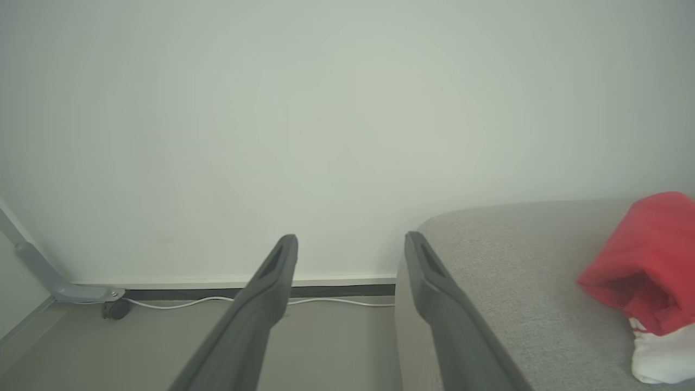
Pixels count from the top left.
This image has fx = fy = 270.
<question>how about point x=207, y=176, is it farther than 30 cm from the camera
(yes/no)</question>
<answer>Yes</answer>
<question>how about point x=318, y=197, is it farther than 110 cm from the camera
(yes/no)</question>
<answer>No</answer>
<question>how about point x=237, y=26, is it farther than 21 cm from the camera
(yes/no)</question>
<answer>Yes</answer>
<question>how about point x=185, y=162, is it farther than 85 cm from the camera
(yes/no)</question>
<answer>No</answer>
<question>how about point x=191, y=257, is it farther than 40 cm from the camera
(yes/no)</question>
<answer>Yes</answer>
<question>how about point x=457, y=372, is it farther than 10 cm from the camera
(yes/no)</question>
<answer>No</answer>
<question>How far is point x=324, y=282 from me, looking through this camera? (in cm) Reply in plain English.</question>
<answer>Measured from the camera, point x=324, y=282 is 72.4 cm away.</answer>
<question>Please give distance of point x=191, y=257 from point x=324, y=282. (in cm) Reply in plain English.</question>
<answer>Between point x=191, y=257 and point x=324, y=282, the distance is 35.4 cm.</answer>
